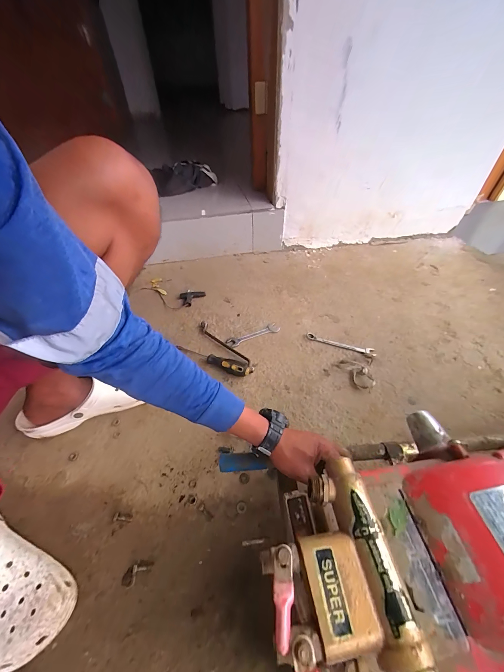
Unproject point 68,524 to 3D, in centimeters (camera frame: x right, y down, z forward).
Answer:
(-30.8, 31.6, 43.9)

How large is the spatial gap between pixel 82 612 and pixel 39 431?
30.2 centimetres

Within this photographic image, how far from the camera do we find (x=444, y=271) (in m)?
1.01

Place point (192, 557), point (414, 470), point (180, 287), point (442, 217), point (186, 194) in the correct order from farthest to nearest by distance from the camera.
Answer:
1. point (442, 217)
2. point (186, 194)
3. point (180, 287)
4. point (192, 557)
5. point (414, 470)

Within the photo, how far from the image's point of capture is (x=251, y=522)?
438 millimetres

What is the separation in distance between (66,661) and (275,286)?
85.8 centimetres

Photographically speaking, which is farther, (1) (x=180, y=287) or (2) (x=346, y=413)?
(1) (x=180, y=287)

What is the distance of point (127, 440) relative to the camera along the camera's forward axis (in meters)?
0.53

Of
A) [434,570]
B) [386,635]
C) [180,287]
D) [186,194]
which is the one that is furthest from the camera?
[186,194]

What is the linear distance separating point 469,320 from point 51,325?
3.408ft

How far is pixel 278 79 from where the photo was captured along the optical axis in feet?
2.25

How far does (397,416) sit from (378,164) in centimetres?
86.7

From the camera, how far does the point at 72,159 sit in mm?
264

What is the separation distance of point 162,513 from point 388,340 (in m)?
0.67

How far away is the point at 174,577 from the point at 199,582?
1.52 inches

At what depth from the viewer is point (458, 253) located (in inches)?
44.44

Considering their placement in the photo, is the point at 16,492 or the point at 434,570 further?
the point at 16,492

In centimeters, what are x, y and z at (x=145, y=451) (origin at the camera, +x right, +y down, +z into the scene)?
(-21.0, 22.8, 51.4)

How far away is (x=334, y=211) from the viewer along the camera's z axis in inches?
40.20

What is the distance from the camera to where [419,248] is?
1.12 meters

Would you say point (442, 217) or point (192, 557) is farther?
point (442, 217)

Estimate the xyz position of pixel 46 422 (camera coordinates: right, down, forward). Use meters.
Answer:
(-0.398, 0.168, 0.508)

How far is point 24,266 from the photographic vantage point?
0.21 meters
